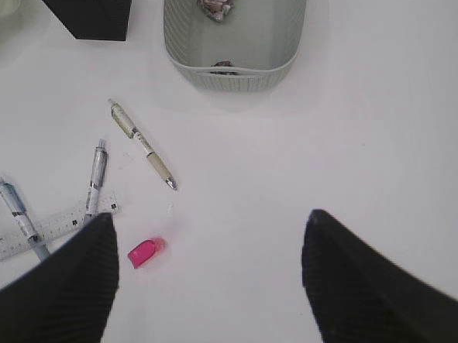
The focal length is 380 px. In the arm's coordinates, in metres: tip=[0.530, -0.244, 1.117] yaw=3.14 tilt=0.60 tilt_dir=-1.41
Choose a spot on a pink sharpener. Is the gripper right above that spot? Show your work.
Pink sharpener: at (149, 248)
Going straight down, the gripper lands at: (235, 208)
Gap right in the picture ~ -0.093 m
Gap up in the picture ~ -0.040 m
Picture right, in the arm's axes = (cos(yaw), sin(yaw)) = (cos(3.14), sin(3.14)) = (-1.000, 0.002)
Picture up, in the arm's axes = (-sin(yaw), cos(yaw)) = (-0.002, -1.000)
Move = gap right * picture right + gap up * picture up = -0.093 * (-1.000, 0.002) + (-0.040) * (-0.002, -1.000) = (0.093, 0.040) m
New position = tip + move = (0.530, -0.244) + (0.093, 0.040) = (0.623, -0.204) m
Distance to move = sqrt(0.093**2 + 0.040**2) = 0.101 m
Lined up (within 0.02 m)? 0.101 >= 0.02, so no
